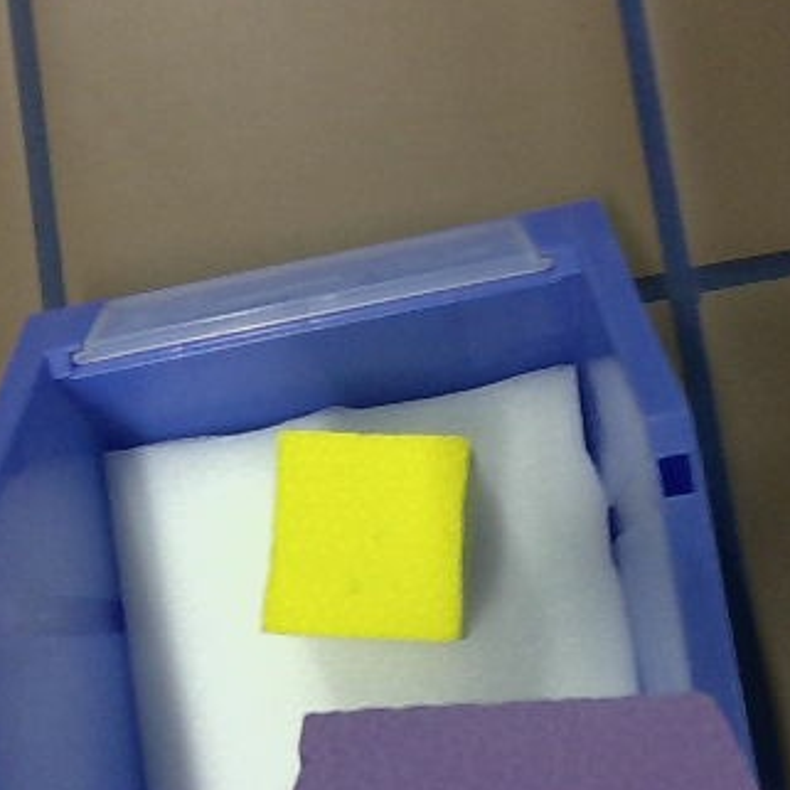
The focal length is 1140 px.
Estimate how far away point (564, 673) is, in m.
0.388
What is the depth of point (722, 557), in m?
0.417
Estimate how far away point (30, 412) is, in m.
0.355
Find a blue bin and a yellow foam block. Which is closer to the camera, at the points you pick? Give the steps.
Blue bin: at (468, 308), depth ≈ 37.0 cm
Yellow foam block: at (370, 505), depth ≈ 33.5 cm
Comparison: 33.5 < 37.0
Closer to the camera: yellow foam block
